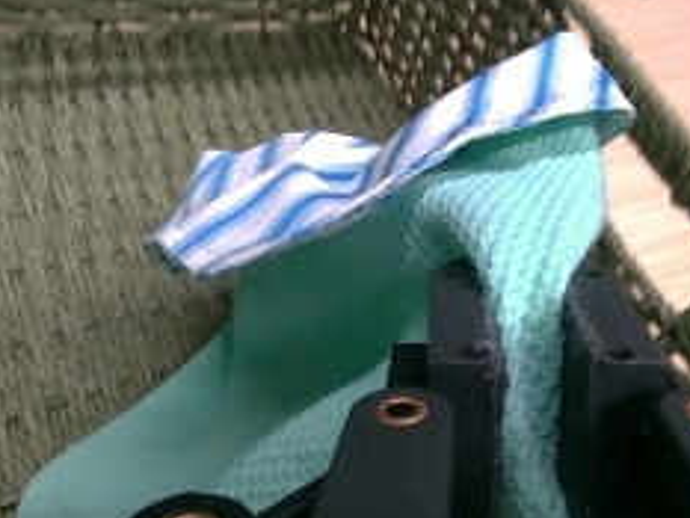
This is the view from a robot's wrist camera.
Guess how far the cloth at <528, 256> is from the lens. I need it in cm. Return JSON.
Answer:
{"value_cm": 9.8}
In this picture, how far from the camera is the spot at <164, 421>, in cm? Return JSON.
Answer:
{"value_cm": 19.8}
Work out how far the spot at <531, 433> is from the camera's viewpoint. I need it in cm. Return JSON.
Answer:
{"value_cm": 8.5}
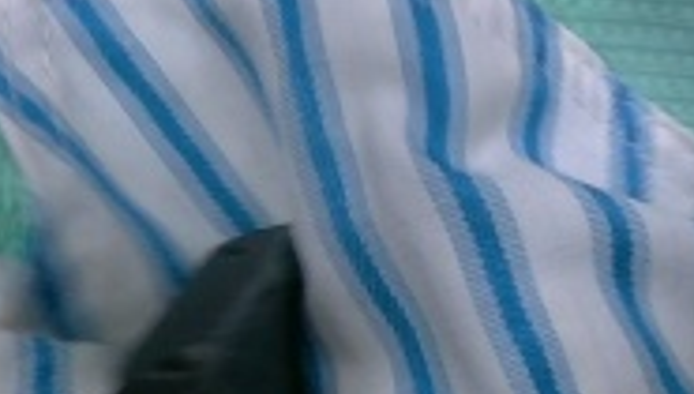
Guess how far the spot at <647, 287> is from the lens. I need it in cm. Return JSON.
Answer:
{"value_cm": 8.2}
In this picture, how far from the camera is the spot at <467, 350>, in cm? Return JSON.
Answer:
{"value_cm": 8.2}
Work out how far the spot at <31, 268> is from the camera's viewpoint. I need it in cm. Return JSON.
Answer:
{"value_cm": 9.9}
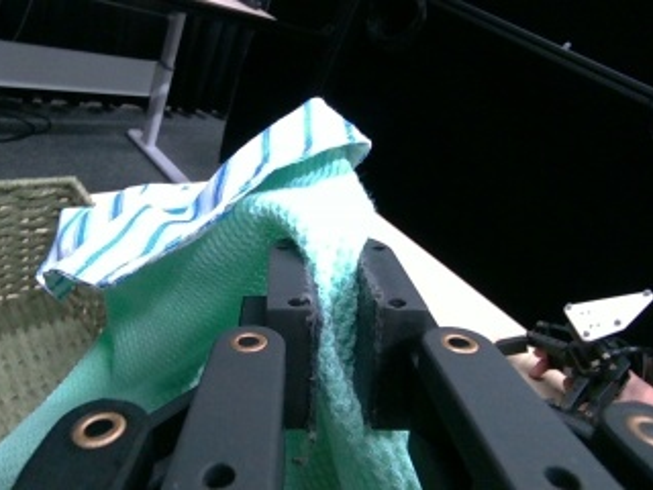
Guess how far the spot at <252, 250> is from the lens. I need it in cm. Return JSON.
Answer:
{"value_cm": 12.0}
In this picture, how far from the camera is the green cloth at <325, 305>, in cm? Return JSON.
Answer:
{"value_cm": 9.3}
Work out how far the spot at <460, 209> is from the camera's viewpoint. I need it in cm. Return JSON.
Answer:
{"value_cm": 152.4}
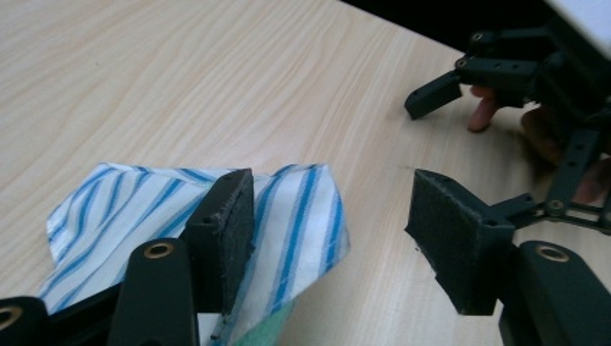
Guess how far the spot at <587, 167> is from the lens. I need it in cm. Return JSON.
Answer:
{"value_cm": 16.6}
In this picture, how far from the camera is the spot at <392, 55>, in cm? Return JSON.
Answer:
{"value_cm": 29.0}
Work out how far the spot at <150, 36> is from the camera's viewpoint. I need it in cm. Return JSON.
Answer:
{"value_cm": 25.0}
